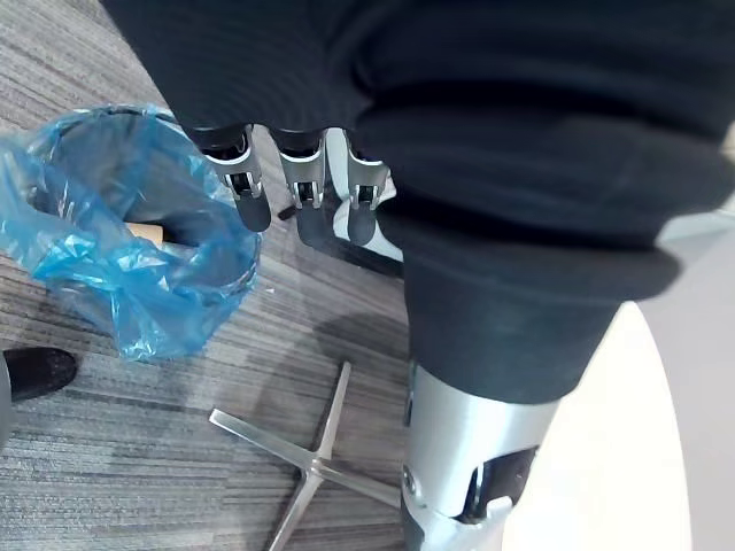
How do the point at (445, 316) and the crinkled blue bag at (109, 281) compare, which is closer to the camera?

the point at (445, 316)

How much extra depth does the point at (395, 338) have over the point at (78, 348)?

40.1cm

Of the point at (507, 266) and the point at (100, 435), which lies nearer to the camera?

the point at (507, 266)

Quick one: the point at (201, 181) nearer the lens than the point at (242, 326)? Reply YES or NO.

YES

How far off is the crinkled blue bag at (109, 281) from the point at (78, 348)?

32.1cm

